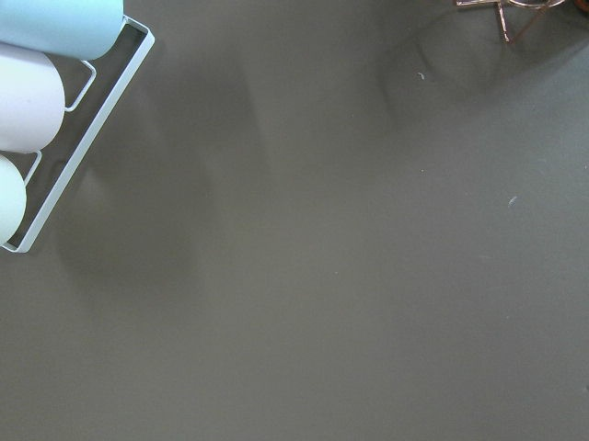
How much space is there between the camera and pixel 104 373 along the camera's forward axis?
36.0cm

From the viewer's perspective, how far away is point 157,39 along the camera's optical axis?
38.8cm

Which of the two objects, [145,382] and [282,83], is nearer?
[145,382]

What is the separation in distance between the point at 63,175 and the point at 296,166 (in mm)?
202

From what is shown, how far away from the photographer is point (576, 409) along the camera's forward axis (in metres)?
0.353

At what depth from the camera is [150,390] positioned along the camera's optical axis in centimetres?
35.8

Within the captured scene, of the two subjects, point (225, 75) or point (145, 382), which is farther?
point (225, 75)

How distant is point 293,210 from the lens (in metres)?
0.372

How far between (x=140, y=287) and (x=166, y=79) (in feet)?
0.610

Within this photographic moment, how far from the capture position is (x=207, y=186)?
0.375 m

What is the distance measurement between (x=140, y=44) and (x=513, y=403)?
17.61 inches

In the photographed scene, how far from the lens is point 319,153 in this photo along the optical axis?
37.6cm

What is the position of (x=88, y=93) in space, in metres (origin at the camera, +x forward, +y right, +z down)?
(0.379, -0.183, -0.115)

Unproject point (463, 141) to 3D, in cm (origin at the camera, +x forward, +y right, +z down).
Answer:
(37.6, 14.8, -7.1)

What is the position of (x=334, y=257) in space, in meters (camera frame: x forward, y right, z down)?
(0.367, 0.034, 0.030)

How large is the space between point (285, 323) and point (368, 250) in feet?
0.310

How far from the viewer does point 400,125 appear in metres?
0.378

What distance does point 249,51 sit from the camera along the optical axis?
0.386 meters

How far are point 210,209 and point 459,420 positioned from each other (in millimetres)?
274

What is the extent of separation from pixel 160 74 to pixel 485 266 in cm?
33.1
